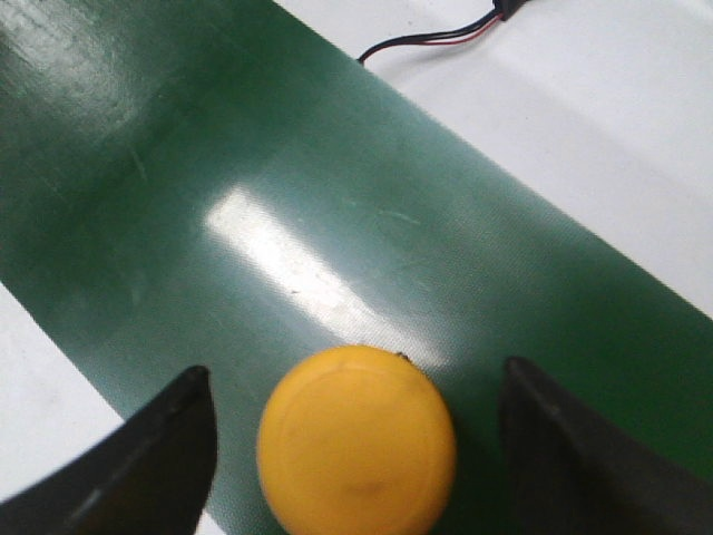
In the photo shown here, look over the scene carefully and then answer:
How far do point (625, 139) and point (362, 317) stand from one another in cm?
16.5

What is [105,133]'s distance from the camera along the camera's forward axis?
211 mm

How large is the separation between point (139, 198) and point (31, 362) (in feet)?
0.409

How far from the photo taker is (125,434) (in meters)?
0.086

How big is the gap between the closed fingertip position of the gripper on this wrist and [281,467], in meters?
0.024

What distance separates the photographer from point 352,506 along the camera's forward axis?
115 mm

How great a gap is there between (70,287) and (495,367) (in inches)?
5.89

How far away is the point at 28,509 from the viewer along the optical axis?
66mm

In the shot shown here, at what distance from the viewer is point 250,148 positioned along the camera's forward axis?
0.663 feet

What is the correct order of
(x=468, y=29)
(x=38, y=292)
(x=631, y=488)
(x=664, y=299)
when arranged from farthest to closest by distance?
1. (x=468, y=29)
2. (x=38, y=292)
3. (x=664, y=299)
4. (x=631, y=488)

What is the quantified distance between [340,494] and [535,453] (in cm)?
4.3

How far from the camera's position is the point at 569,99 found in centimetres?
26.8

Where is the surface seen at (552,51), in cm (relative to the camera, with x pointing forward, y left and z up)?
(27.5, -9.9, 10.1)

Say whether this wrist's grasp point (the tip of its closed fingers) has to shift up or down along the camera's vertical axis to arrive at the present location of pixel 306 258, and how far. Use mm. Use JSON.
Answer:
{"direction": "up", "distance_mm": 31}

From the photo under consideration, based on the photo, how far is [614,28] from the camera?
27.5 cm

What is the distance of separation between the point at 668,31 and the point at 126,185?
0.261m

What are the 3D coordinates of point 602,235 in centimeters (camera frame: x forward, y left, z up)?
(25.1, -11.3, 0.9)

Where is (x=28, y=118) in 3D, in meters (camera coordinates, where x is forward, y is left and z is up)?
(0.217, 0.127, 0.053)

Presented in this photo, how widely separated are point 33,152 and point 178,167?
2.34 inches

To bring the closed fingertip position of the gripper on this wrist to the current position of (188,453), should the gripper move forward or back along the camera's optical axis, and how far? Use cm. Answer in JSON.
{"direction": "back", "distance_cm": 2.2}

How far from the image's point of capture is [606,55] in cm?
27.2

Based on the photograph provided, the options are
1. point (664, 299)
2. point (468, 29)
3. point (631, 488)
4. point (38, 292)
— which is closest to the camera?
point (631, 488)

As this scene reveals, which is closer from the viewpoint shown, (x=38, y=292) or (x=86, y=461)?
(x=86, y=461)

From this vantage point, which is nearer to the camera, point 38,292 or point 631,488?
point 631,488

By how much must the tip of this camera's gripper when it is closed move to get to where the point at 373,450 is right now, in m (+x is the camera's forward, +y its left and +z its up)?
(0.001, -0.001, -0.010)

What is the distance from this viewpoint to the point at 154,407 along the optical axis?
94mm
